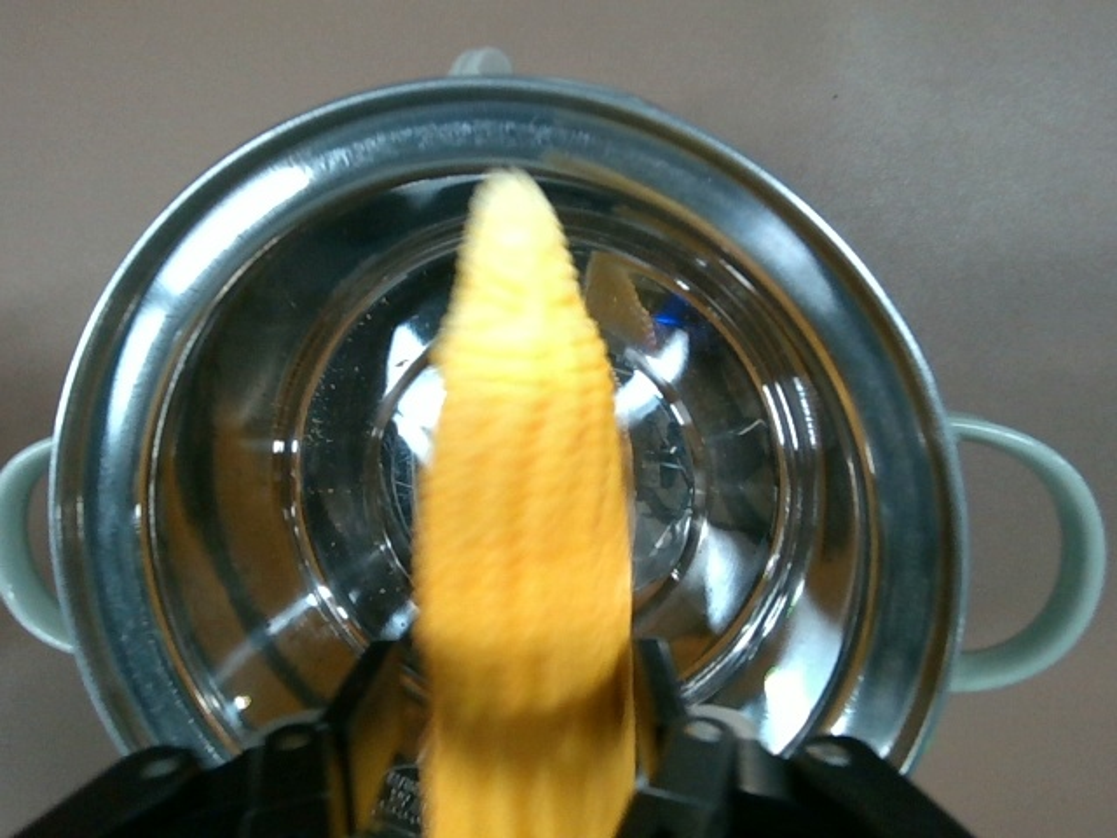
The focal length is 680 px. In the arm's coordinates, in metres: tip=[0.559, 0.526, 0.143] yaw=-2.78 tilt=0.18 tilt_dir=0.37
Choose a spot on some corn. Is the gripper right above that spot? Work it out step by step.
Corn: at (522, 489)
Spot straight below the gripper: (518, 667)
Error right in the picture ≈ 0.000 m
Error up in the picture ≈ 0.043 m
Picture right, in the arm's axes = (cos(yaw), sin(yaw)) = (cos(-2.78), sin(-2.78)) = (-0.935, -0.354)
Picture up, in the arm's axes = (-sin(yaw), cos(yaw)) = (0.354, -0.935)
Move = error right × picture right + error up × picture up = 0.000 × (-0.935, -0.354) + 0.043 × (0.354, -0.935) = (0.015, -0.040) m
Goal = tip + move = (0.559, 0.526) + (0.015, -0.040) = (0.574, 0.486) m
Distance to move = √(0.015² + (-0.040)²) = 0.043 m
Lined up (within 0.02 m)? 0.043 ≥ 0.02, so no
